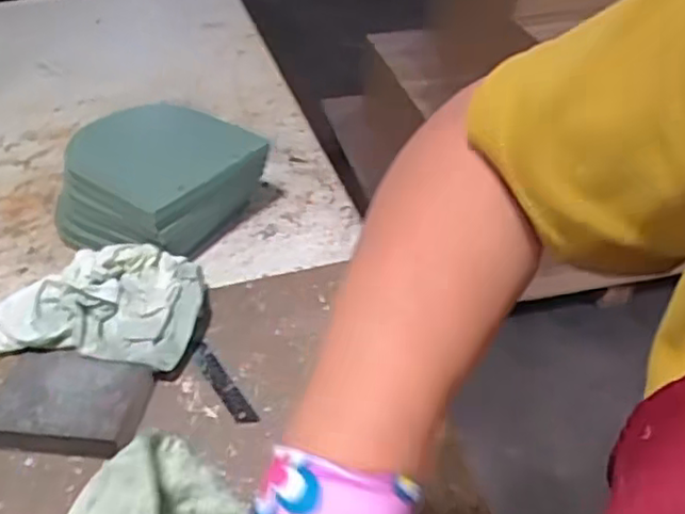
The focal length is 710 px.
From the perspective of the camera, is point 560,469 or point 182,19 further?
point 560,469

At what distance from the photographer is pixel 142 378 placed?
523 millimetres

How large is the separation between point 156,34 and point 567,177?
1.025 meters

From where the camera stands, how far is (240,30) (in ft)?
3.697

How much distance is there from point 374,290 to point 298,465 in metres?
0.076

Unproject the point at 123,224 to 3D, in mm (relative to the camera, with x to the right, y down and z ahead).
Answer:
(-203, -30, 654)

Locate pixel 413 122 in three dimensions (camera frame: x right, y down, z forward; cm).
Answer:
(26.8, -50.6, 264.7)

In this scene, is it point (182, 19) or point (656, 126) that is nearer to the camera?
point (656, 126)

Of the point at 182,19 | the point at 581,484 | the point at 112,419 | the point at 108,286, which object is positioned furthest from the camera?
the point at 581,484

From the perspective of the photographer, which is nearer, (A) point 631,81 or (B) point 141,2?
(A) point 631,81

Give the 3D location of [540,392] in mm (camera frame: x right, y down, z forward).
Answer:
(429, 294, 1522)

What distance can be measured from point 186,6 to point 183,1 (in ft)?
0.088

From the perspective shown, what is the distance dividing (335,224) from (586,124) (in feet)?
1.546

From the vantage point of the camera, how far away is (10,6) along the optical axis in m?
1.236

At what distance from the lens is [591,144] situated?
0.831ft

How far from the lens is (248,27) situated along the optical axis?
1138 mm

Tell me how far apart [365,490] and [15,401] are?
35.6 cm

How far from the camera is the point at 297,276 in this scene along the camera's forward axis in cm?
63.8

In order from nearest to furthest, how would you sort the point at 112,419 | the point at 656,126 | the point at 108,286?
the point at 656,126
the point at 112,419
the point at 108,286

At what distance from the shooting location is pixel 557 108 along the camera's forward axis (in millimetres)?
261

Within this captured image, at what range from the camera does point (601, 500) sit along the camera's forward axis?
153.8 cm

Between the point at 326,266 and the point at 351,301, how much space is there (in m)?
0.357

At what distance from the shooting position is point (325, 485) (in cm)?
23.6
